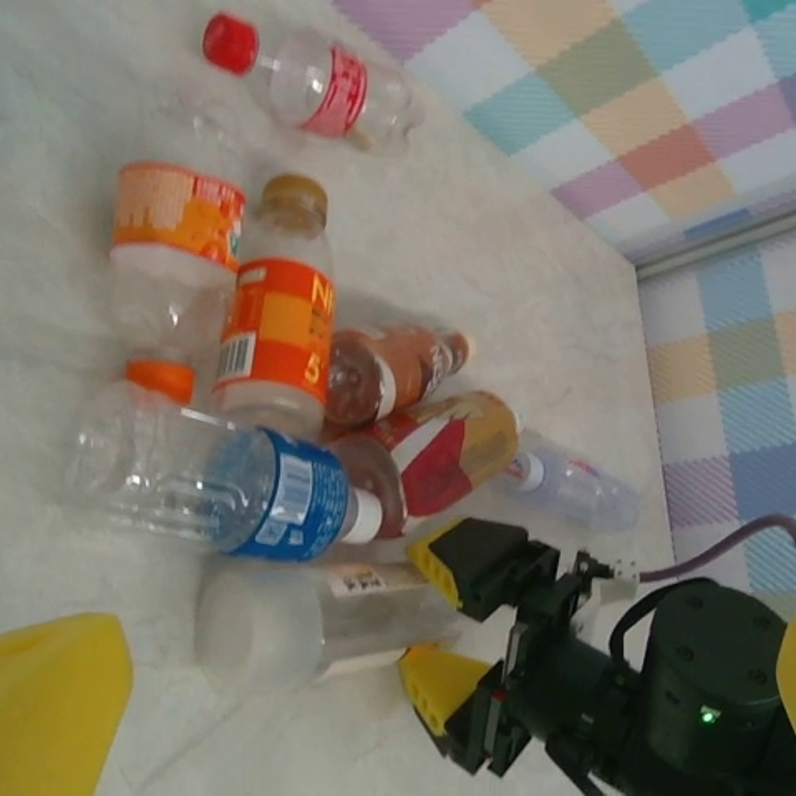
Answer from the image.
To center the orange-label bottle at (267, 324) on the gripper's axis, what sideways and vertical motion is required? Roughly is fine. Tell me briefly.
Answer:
Move 9 centimetres left and 4 centimetres down.
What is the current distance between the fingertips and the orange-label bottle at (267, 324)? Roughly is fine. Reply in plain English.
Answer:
Straight-line range from the fingertips to the orange-label bottle at (267, 324): 26 centimetres.
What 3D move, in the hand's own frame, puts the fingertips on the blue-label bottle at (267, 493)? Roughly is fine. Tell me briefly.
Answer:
It's 8 centimetres left, 10 centimetres down and 18 centimetres forward.
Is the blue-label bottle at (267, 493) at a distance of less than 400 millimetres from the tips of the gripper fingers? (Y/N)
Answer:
Y
